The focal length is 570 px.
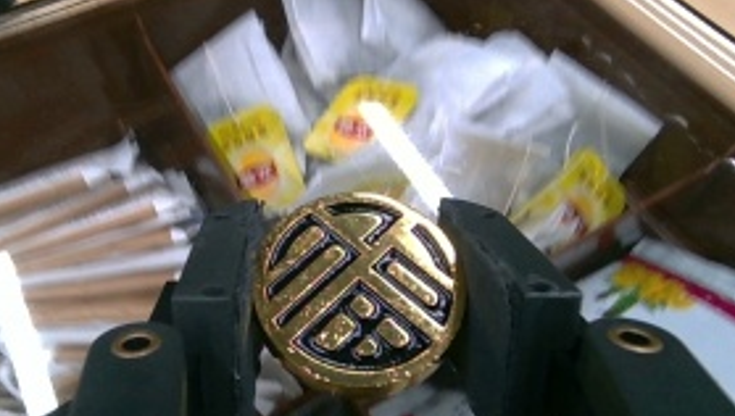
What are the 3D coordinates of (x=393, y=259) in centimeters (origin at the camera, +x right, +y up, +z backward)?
(0.4, -0.8, -9.1)

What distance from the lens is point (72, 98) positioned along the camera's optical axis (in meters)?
0.173

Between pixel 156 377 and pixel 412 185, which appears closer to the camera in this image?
pixel 156 377

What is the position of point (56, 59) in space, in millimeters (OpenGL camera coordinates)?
(-93, 45, -161)

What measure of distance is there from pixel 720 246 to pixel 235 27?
160 millimetres

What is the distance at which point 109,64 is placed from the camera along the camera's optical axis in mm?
173

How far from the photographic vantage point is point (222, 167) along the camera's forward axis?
152mm

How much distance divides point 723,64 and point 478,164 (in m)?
0.072

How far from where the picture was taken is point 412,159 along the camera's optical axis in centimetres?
15.6

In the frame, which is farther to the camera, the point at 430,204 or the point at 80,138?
the point at 80,138

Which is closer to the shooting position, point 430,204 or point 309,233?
point 309,233

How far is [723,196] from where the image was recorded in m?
0.170

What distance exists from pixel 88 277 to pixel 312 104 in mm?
85

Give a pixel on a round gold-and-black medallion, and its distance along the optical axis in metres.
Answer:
[356,290], 0.087 metres

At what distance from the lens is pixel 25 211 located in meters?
0.150

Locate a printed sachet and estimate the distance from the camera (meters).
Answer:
[725,322], 0.152 meters

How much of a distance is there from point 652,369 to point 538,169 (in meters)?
0.103

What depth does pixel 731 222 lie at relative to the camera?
0.171 metres

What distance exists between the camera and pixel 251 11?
7.41 inches
